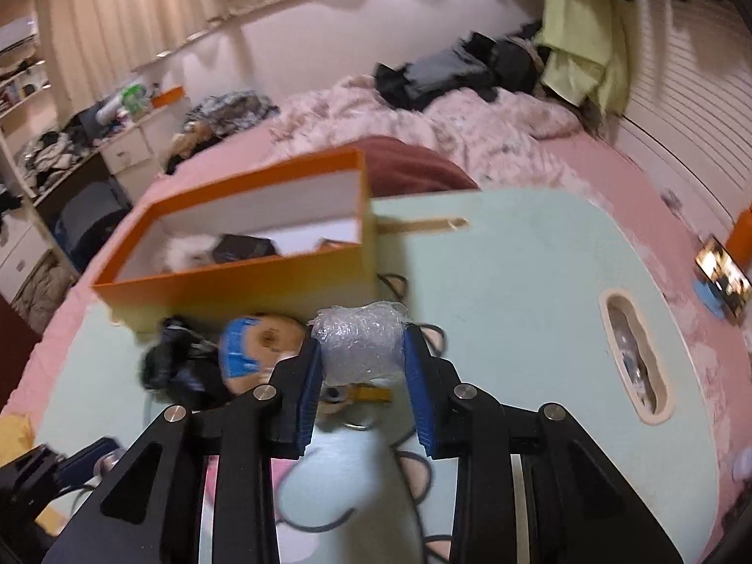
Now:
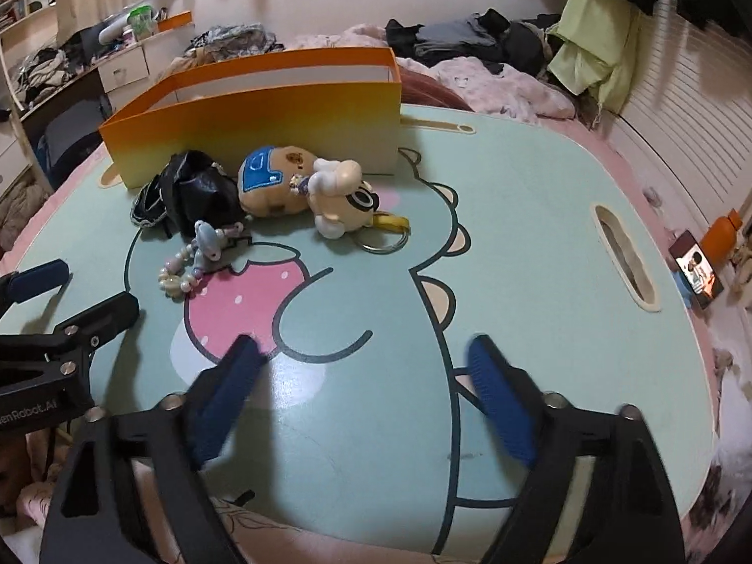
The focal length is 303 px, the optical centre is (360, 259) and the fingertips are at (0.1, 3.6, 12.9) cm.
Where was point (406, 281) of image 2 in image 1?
[386, 459]
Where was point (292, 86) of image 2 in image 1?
[262, 257]
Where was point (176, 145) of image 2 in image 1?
[164, 307]
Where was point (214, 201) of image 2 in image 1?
[201, 395]
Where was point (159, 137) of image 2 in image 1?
[146, 300]
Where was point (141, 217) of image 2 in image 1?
[147, 384]
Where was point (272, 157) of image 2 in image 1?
[249, 340]
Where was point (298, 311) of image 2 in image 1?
[293, 489]
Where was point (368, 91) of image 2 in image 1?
[329, 259]
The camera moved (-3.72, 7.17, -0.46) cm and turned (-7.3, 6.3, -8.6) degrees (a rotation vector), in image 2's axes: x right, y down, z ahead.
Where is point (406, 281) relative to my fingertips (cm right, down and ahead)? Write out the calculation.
In image 1: (386, 459)
Lens distortion: too large to triangulate
Depth by eye ≈ 14.3 cm
Right of the camera = (x - centre x) × depth / focal length = (406 - 360) × 14.3 / 303 = 2.2 cm
Down from the camera = (y - centre y) × depth / focal length = (281 - 259) × 14.3 / 303 = 1.0 cm
Offset = (right, down, depth) - fingertips = (2.2, 1.0, 14.3) - (0.1, 3.6, 12.9) = (2.1, -2.6, 1.4) cm
Would the fingertips close on that exact spot? no
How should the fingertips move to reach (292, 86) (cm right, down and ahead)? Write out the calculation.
In image 1: (262, 257)
Lens distortion: too large to triangulate
Depth by eye ≈ 15.0 cm
Right of the camera ≈ -3.9 cm
Down from the camera ≈ -9.9 cm
Offset = (right, down, depth) - fingertips = (-3.9, -9.9, 15.0) - (0.1, 3.6, 12.9) = (-4.0, -13.5, 2.1) cm
Would the fingertips close on that exact spot? no
